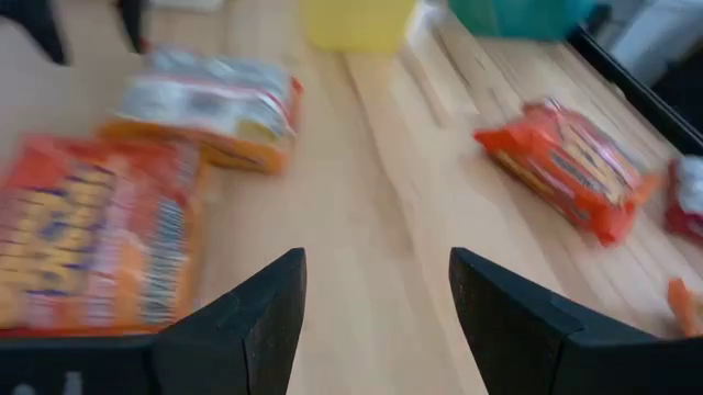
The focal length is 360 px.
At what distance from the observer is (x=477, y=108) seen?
1.303 ft

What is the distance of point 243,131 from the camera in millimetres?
261

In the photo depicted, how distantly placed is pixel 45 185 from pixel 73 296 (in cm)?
7.1

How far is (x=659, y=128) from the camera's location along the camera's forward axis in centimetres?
44.4

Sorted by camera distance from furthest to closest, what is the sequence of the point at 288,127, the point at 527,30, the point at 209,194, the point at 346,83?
1. the point at 527,30
2. the point at 346,83
3. the point at 288,127
4. the point at 209,194

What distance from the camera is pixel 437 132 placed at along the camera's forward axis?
35.7cm

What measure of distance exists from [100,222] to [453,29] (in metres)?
0.499

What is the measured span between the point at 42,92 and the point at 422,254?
333 mm

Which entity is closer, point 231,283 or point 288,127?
point 231,283

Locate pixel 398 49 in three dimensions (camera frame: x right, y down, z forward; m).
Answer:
(0.060, -0.185, 0.438)

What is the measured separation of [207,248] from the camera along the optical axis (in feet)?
0.769

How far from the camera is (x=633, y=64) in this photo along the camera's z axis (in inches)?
86.16

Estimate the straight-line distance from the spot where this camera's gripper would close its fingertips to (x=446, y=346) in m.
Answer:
0.147

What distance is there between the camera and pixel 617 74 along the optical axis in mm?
492

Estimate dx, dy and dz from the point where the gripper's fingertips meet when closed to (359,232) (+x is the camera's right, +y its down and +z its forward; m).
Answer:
(-0.003, 0.006, 0.156)

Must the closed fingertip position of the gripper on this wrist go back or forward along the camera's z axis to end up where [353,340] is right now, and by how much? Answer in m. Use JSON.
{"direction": "forward", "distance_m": 0.107}

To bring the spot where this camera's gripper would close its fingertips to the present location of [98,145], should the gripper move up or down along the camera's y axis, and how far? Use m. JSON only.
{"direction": "up", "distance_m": 0.052}

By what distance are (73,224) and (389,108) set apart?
28.0 centimetres

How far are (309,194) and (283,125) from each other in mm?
60

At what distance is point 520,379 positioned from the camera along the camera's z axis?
70mm

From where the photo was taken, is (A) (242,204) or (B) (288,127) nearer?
(A) (242,204)

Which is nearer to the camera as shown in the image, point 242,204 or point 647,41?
point 242,204

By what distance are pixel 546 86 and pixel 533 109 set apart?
0.138 m

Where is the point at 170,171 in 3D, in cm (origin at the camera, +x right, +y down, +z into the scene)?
(-11.0, -1.7, 22.0)

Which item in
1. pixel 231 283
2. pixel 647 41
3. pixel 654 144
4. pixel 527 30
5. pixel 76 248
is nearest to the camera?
pixel 76 248

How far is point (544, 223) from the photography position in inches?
12.14

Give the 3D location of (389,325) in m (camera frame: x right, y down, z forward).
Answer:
(0.025, 0.080, 0.226)
